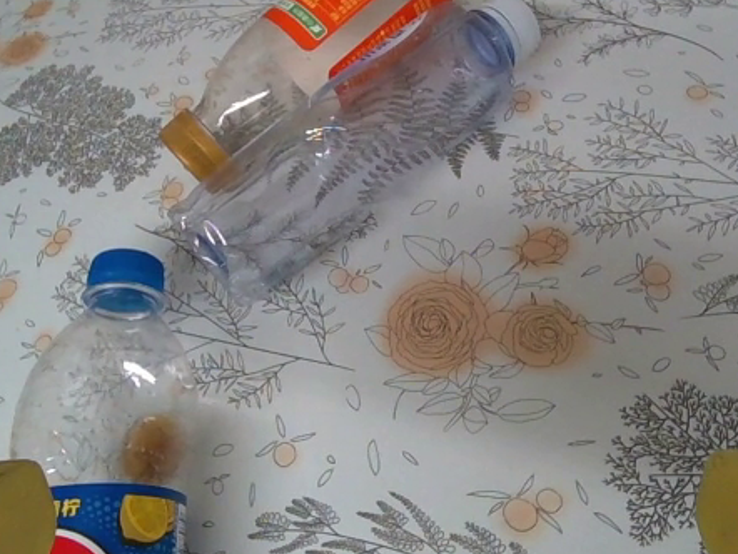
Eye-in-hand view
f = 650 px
If the picture were mirrored top-to-bottom, would the blue cap @ (122, 264) then sit nearer the bottom edge than the blue-capped bottle @ (104, 418)?
A) yes B) no
A)
Rejecting the object shown higher in the frame, which of the blue cap @ (122, 264) or the blue-capped bottle @ (104, 418) would be chosen?
A) the blue-capped bottle B) the blue cap
A)
